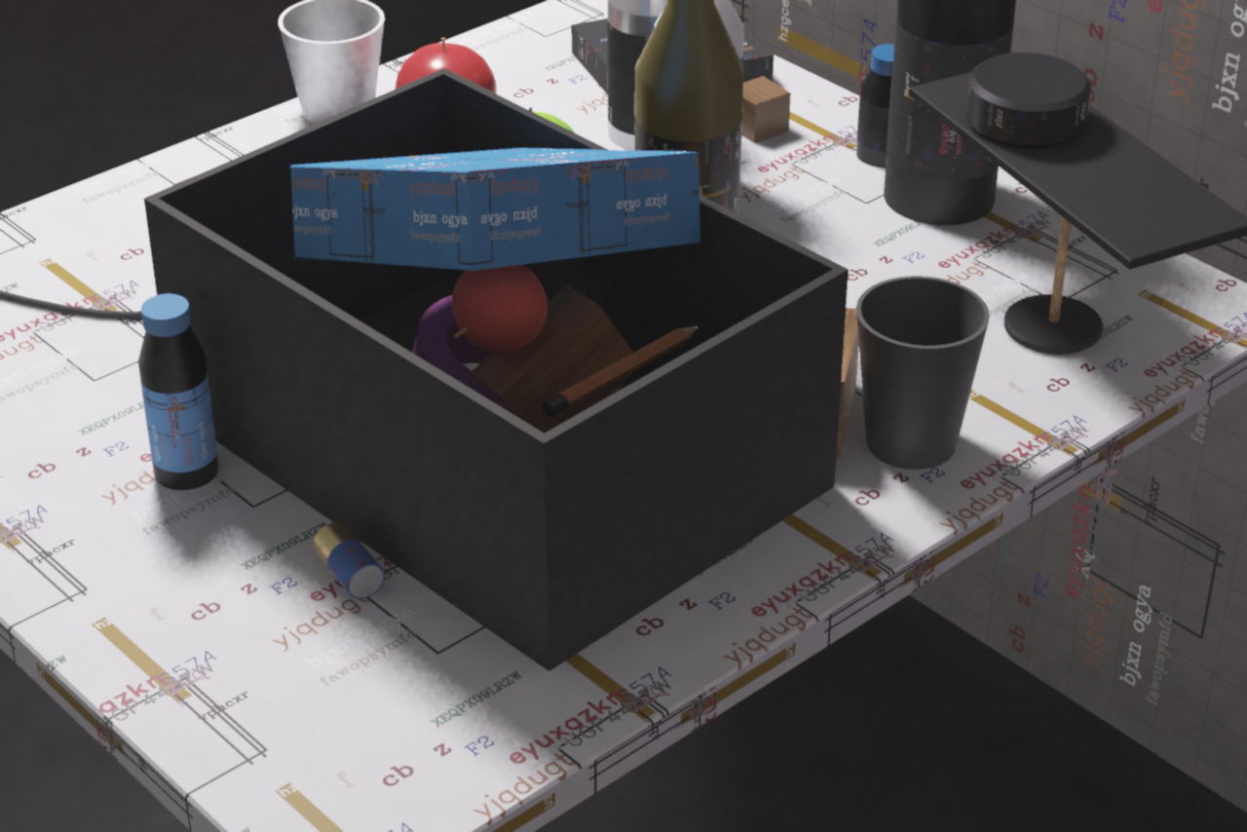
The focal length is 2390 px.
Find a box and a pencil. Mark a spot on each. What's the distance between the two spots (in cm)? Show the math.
Box: pixel (495, 207), depth ≈ 141.5 cm
Pencil: pixel (617, 371), depth ≈ 149.8 cm
Difference across the image ≈ 12.0 cm
Depth difference = 149.8 - 141.5 = 8.3 cm
Distance = √(difference across the image² + depth difference²) = √(12.0² + 8.3²) = 14.6 cm
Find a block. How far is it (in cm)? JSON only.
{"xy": [555, 361], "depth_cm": 148.9}
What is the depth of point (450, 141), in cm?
172.7
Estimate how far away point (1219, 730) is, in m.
2.180
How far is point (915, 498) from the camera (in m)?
1.576
